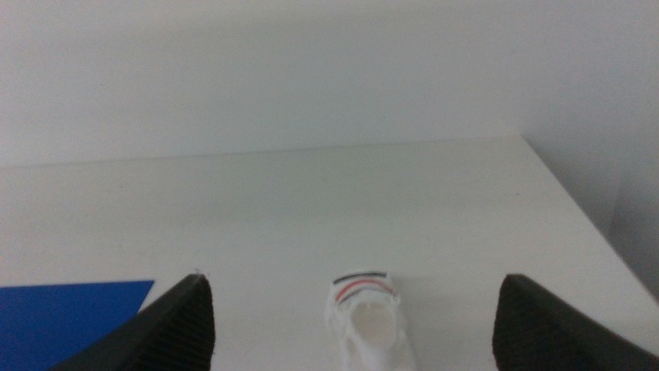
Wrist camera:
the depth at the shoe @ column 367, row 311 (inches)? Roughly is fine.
12
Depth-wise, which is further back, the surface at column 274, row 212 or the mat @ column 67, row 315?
surface at column 274, row 212
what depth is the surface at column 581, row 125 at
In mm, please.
618
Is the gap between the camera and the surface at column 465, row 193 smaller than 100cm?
Yes.
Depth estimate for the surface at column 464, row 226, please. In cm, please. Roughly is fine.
45
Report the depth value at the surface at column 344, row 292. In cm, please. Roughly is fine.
32
